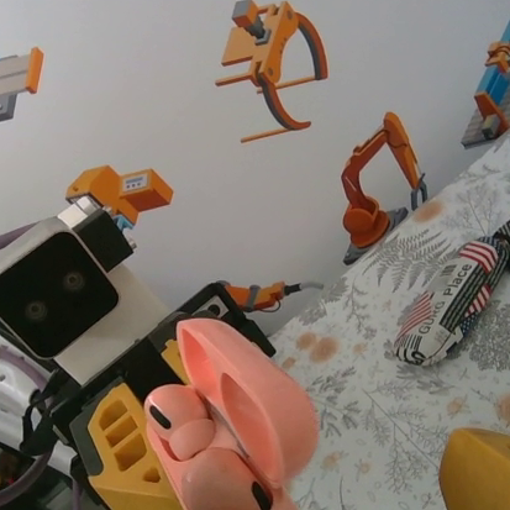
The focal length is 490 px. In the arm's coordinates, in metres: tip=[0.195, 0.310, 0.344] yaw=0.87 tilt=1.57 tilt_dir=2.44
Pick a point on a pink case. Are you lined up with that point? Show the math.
Pink case: at (267, 420)
Spot straight below the gripper: (252, 501)
Error right in the image ≈ 0.013 m
Error up in the image ≈ 0.005 m
Image right, in the arm's axes = (cos(yaw), sin(yaw)) = (cos(0.87), sin(0.87)) = (0.645, 0.764)
Image up, in the arm's axes = (-sin(yaw), cos(yaw)) = (-0.764, 0.645)
Move = error right × image right + error up × image up = 0.013 × (0.645, 0.764) + 0.005 × (-0.764, 0.645) = (0.005, 0.013) m
Target = tip + move = (0.195, 0.310) + (0.005, 0.013) = (0.200, 0.323) m
Length of the move = √(0.005² + 0.013²) = 0.014 m
Lined up (within 0.02 m)? 0.014 < 0.02, so yes
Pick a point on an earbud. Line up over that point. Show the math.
Earbud: at (175, 413)
Spot straight below the gripper: (252, 501)
Error right in the image ≈ -0.015 m
Error up in the image ≈ 0.030 m
Image right, in the arm's axes = (cos(yaw), sin(yaw)) = (cos(0.87), sin(0.87)) = (0.645, 0.764)
Image up, in the arm's axes = (-sin(yaw), cos(yaw)) = (-0.764, 0.645)
Move = error right × image right + error up × image up = -0.015 × (0.645, 0.764) + 0.030 × (-0.764, 0.645) = (-0.033, 0.008) m
Target = tip + move = (0.195, 0.310) + (-0.033, 0.008) = (0.162, 0.318) m
Length of the move = √((-0.033)² + 0.008²) = 0.034 m
Lined up already (within 0.02 m)? 0.034 ≥ 0.02, so no
